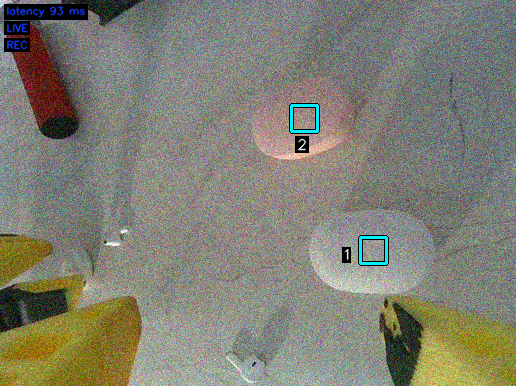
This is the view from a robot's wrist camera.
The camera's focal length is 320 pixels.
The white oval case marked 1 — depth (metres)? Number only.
0.150
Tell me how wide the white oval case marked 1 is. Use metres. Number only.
0.040
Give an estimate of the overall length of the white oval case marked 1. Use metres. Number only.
0.060
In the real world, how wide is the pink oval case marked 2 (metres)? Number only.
0.060
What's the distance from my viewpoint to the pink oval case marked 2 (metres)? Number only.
0.175
